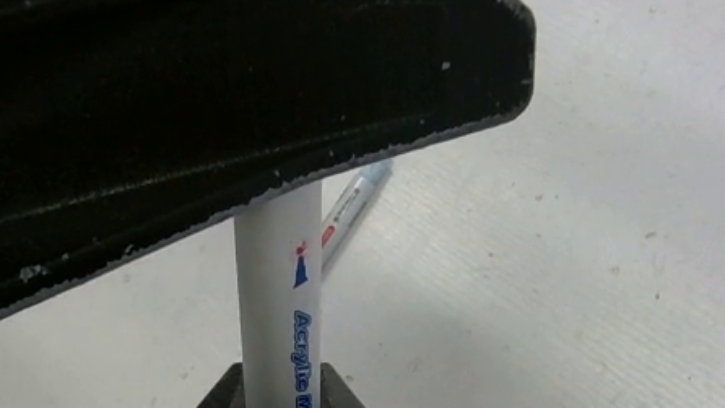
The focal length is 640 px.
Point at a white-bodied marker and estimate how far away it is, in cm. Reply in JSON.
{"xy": [277, 231], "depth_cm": 9.4}
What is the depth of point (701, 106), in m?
0.25
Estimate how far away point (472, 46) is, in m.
0.07
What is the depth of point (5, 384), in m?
0.36
